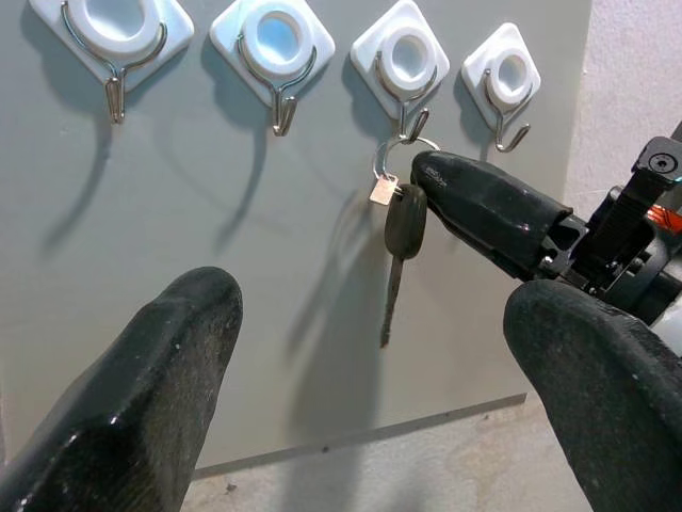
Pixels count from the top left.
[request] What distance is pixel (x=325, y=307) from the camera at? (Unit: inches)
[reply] approx. 8.7 in
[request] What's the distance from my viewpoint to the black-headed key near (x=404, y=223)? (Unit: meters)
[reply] approx. 0.193 m
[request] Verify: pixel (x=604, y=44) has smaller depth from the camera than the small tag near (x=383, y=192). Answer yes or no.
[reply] no
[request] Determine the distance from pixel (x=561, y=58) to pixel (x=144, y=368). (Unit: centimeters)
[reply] approx. 27.7 cm
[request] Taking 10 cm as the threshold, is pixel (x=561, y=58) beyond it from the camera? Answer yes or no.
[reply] yes
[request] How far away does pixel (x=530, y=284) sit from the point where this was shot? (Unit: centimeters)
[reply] approx. 9.9 cm
